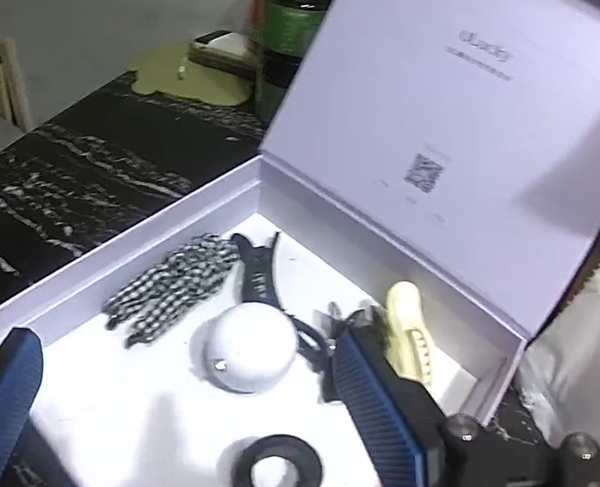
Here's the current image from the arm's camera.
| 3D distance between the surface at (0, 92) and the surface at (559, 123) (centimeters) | 103.0 |
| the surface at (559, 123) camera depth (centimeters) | 23.5 |
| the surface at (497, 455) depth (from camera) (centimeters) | 7.5 |
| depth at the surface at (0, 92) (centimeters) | 81.8 |
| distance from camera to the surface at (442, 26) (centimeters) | 26.3 |
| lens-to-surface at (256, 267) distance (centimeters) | 30.3 |
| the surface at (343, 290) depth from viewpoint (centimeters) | 32.5 |
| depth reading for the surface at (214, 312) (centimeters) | 29.5 |
